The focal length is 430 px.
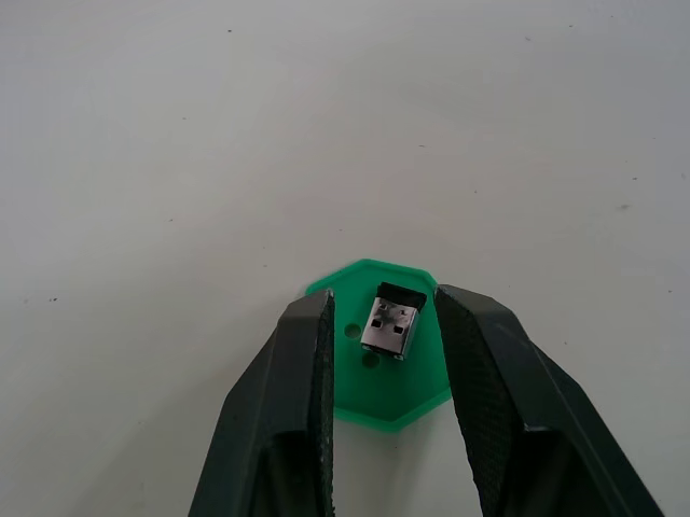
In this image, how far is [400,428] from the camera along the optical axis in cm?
10.7

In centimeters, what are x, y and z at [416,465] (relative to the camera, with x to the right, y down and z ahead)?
(1.6, 5.1, 10.5)

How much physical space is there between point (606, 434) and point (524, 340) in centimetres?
1.7

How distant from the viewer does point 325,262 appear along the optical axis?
5.71 inches

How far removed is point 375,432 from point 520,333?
2.14 inches

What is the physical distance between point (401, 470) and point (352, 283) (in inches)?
2.07

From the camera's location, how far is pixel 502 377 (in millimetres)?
64

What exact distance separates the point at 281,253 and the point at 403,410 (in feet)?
0.224

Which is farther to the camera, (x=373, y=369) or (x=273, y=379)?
(x=373, y=369)

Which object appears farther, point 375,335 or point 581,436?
point 375,335

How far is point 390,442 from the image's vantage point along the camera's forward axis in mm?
108

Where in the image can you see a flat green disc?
(377, 377)

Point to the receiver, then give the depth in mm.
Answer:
[394,319], 118 mm

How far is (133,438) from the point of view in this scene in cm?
11.5

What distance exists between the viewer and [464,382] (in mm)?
82

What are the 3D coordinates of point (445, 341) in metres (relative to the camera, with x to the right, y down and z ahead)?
(0.022, 0.019, 0.099)

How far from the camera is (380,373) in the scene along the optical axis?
0.372ft

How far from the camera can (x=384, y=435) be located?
0.109m
